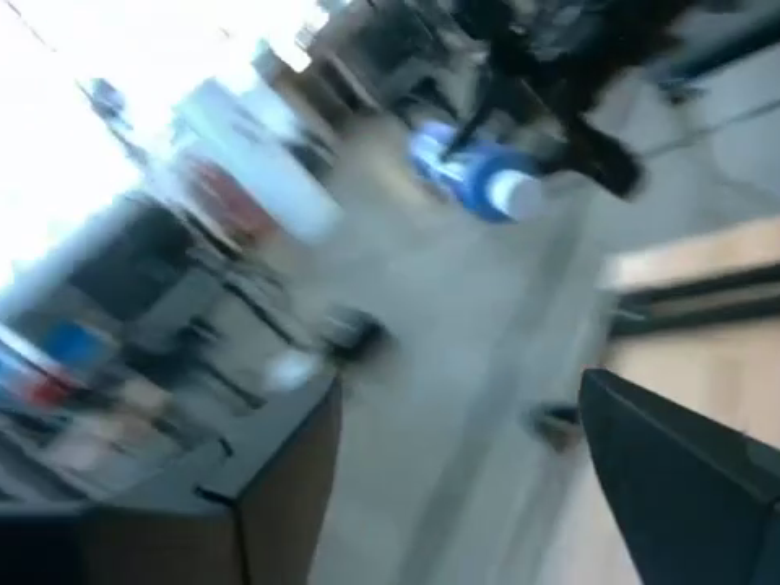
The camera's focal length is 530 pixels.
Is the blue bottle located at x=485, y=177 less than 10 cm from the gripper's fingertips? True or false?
false
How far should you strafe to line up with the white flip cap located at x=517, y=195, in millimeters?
54 mm to the right
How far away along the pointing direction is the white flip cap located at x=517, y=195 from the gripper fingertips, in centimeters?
roughly 24.2 cm
